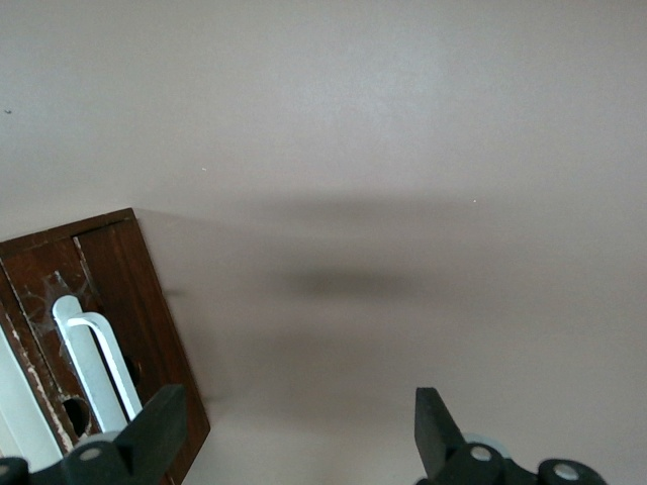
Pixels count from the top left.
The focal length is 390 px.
### In the unaltered camera image, is the white handle at (102, 369) to the right or left of the gripper?
left

### On which side of the white handle at (102, 369), right or left as the camera sees it, should a brace go so it doesn't tip when the gripper pushes it sideways?
left

